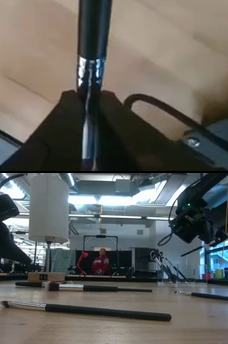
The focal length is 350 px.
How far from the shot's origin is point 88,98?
0.103m

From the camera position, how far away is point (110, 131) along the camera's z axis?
0.085m

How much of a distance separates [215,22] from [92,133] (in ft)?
0.530

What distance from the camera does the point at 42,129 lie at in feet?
0.256

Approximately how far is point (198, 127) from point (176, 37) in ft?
0.298

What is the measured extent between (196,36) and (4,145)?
419 mm

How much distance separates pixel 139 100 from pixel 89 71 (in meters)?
0.240

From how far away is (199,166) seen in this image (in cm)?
6.9

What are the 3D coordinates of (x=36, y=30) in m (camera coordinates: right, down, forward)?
(-0.069, -0.048, 0.301)

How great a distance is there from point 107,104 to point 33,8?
0.205m

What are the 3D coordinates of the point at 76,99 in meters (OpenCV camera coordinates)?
(-0.011, 0.004, 0.099)

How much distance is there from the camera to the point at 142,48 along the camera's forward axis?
0.914 feet

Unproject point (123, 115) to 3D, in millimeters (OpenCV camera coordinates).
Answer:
(2, 7, 90)

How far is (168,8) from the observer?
0.783ft

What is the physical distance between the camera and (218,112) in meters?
0.314

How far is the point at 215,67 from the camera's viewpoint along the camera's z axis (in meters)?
0.272

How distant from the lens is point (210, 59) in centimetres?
26.7
